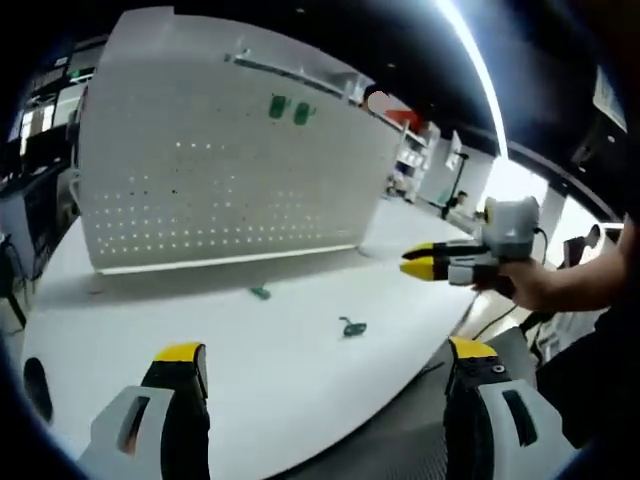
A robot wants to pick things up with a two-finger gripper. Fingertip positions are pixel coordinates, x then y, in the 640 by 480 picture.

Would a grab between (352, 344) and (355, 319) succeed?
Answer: Yes

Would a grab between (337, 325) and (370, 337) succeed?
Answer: No

